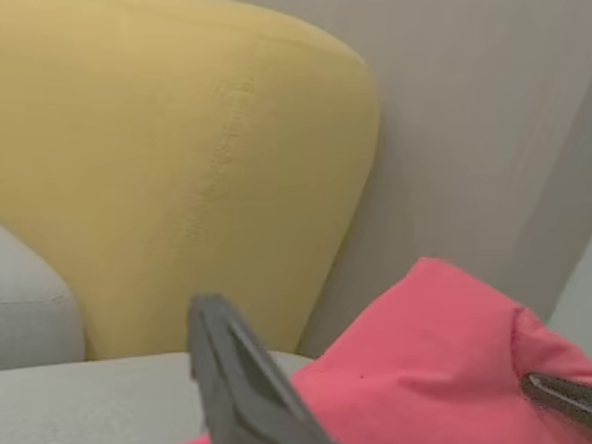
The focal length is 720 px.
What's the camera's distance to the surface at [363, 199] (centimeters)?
99.6cm
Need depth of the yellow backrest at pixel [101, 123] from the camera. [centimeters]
82.2cm
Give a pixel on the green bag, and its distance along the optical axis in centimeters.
not in view
